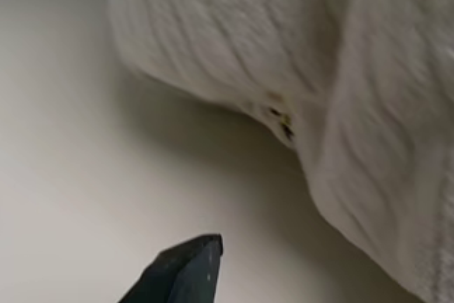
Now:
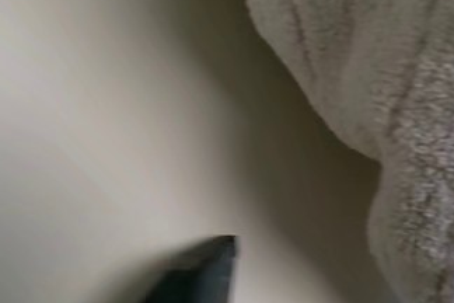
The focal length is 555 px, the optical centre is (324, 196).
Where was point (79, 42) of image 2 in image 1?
hidden
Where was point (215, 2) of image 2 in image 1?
[278, 187]
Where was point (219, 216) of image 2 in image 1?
out of view
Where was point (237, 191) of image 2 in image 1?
out of view
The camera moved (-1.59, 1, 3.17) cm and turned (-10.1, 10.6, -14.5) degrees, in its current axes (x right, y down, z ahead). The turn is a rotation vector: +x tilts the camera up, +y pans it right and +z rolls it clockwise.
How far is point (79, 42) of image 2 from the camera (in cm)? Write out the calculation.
Match in image 1: hidden, so can't triangulate
Estimated depth ≈ 14.0 cm
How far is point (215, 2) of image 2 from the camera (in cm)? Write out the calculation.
Match in image 1: (278, 187)
Lens distortion: small
Corrected for the turn = (278, 187) rotated by (10.1, -10.6, 14.5) degrees = (187, 61)
Disparity in y = 61 − 2 = 59 px
Pixels from centre = 61 − 196 = -135 px
Depth = (focal length × move down − pixels from centre × move ahead) / disparity = (555 × 1 − (-135) × 3.17) / 59 = (555 − (-427.95)) / 59 = 982.95 / 59 = 16.7 cm
